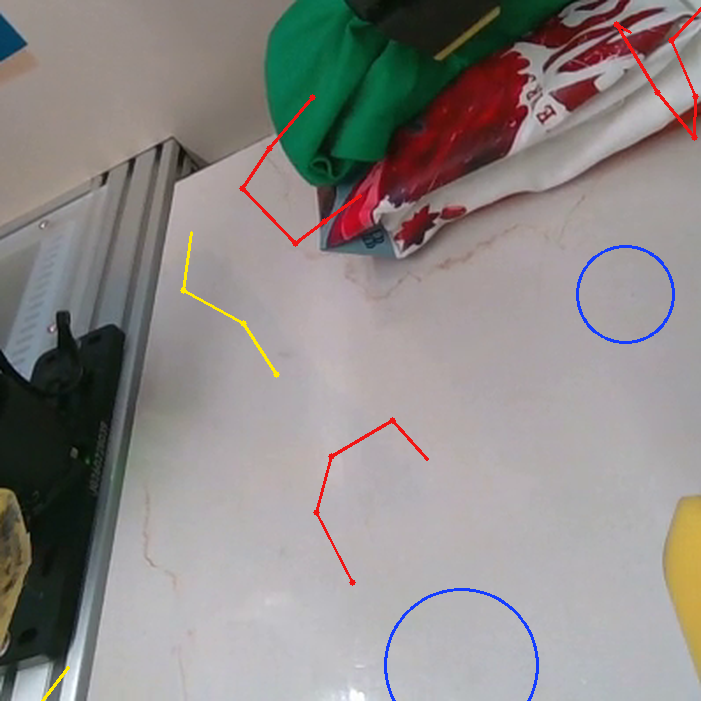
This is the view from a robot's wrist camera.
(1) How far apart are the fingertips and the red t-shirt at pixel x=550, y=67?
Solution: 0.268 metres
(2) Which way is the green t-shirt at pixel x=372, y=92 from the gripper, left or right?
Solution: Right
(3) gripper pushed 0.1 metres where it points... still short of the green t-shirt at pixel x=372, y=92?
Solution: Yes
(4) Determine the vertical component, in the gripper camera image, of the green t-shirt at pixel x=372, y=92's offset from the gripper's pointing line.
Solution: 0.007 metres up
